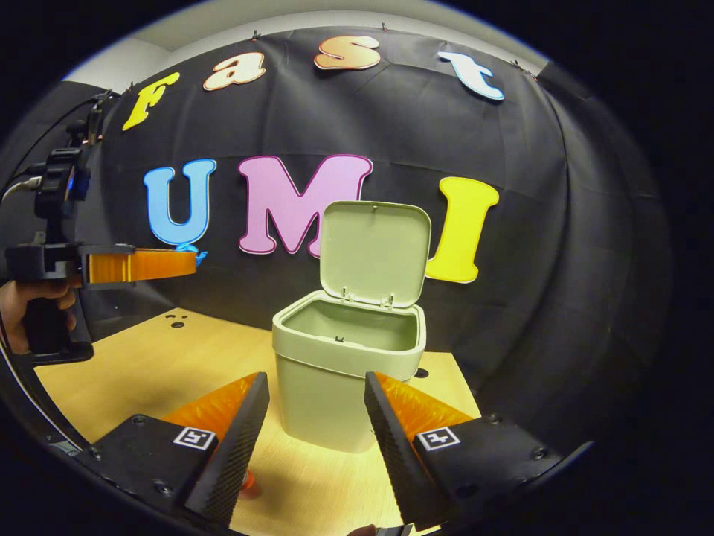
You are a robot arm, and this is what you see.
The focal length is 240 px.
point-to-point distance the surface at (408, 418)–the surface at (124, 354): 81.2 centimeters.
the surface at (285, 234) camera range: 60.6 centimeters.
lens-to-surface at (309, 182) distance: 55.4 centimeters.
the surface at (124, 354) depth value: 40.8 centimeters.
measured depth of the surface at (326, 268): 45.4 centimeters.
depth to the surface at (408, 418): 9.0 centimeters.
